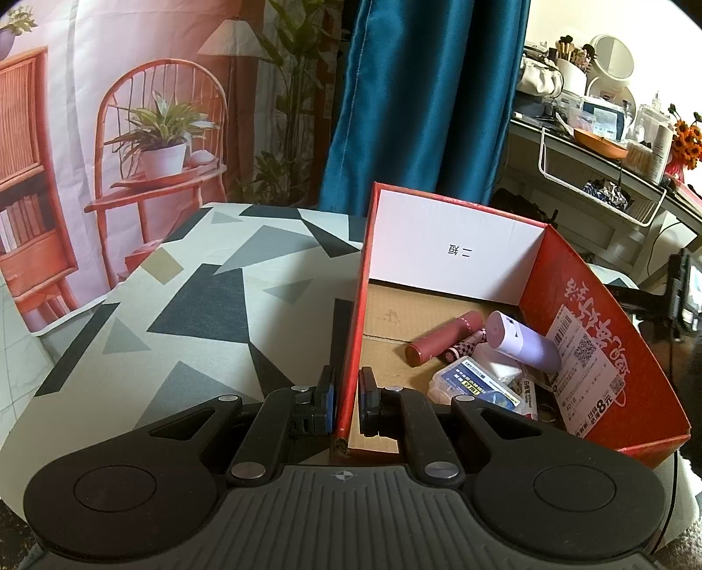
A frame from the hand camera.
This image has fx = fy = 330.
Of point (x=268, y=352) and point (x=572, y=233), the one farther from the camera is point (x=572, y=233).
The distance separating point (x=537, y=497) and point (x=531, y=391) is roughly 275 mm.
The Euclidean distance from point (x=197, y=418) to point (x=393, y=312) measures 305 mm.
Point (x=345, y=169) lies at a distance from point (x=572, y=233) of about 1090 mm.
